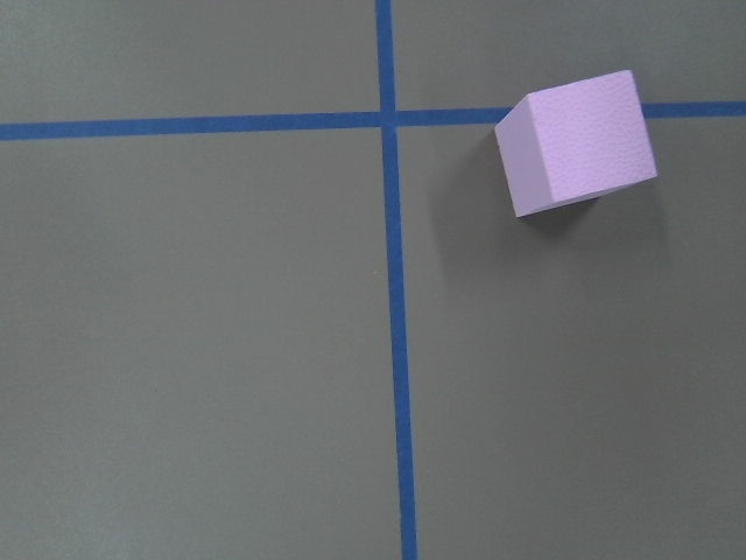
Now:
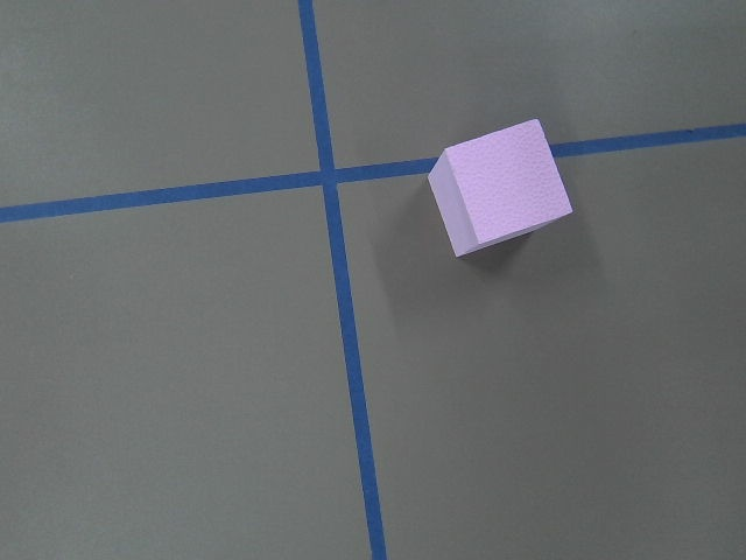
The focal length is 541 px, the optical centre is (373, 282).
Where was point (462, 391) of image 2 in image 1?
[509, 358]
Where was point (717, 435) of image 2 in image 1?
out of view
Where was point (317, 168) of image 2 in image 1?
[377, 108]
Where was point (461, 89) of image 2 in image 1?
[538, 34]
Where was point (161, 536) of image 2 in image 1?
[187, 479]
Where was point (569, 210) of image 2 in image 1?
[653, 174]
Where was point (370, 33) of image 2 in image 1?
out of view
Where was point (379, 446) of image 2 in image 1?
[418, 407]
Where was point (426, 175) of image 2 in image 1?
[493, 126]
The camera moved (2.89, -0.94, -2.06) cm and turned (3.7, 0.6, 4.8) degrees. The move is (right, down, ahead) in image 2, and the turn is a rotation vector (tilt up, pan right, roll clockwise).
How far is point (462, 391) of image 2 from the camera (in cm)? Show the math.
Match in image 1: (509, 358)
Lens distortion: small
With the camera's turn undone = (509, 358) rotated by (-3.7, -0.6, -4.8) degrees = (512, 382)
Shift in x = 512 − 462 = 50 px
Pixels from centre = 512 − 373 = 139 px
Depth = (focal length × move right − pixels from centre × move ahead) ÷ shift = (541 × 2.89 − 139 × (-2.06)) ÷ 50 = (1563.49 − (-286.34)) ÷ 50 = 1849.83 ÷ 50 = 37.0 cm
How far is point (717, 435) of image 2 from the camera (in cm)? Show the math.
Match in image 1: out of view, so can't triangulate
Depth by eye ≈ 38.0 cm
